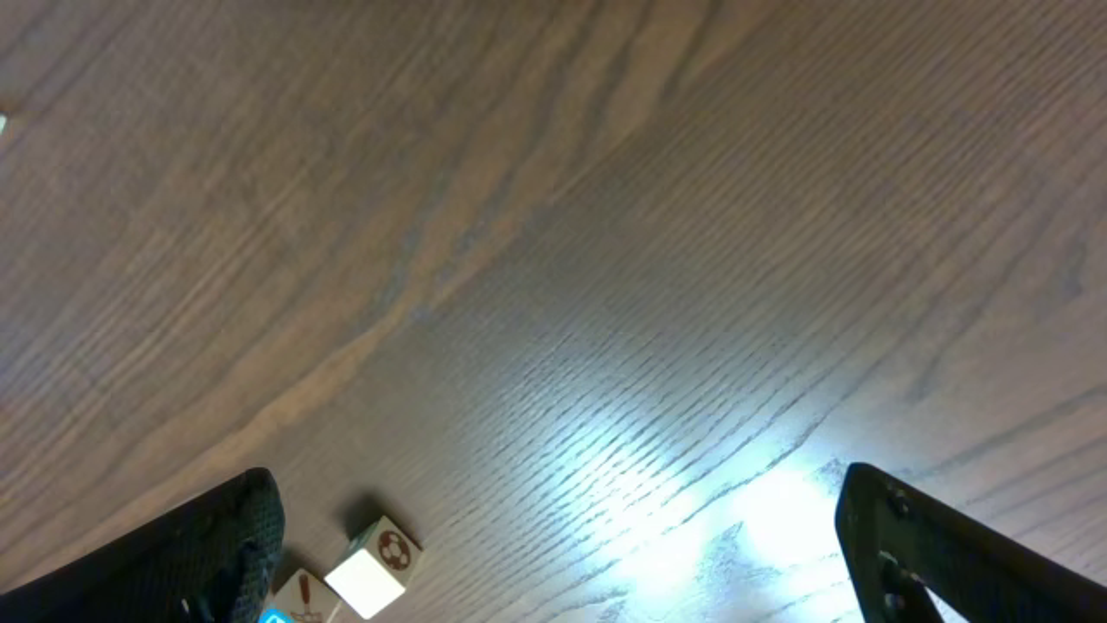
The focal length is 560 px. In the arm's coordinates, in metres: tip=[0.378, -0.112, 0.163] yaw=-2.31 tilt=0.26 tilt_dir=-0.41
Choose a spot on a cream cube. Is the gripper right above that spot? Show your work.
Cream cube: at (374, 570)
Going straight down, the gripper lands at: (581, 315)
Offset right in the image ≈ -0.099 m
Offset up in the image ≈ -0.124 m
Image right, in the arm's axes = (cos(yaw), sin(yaw)) = (cos(-2.31), sin(-2.31)) = (-0.674, -0.739)
Image up, in the arm's axes = (-sin(yaw), cos(yaw)) = (0.739, -0.674)
Move = offset right · image right + offset up · image up = -0.099 · (-0.674, -0.739) + (-0.124) · (0.739, -0.674) = (-0.025, 0.157) m
Target = tip + move = (0.378, -0.112) + (-0.025, 0.157) = (0.353, 0.045) m
Distance to move = √((-0.025)² + 0.157²) = 0.159 m
Lined up (within 0.02 m)? 0.159 ≥ 0.02, so no
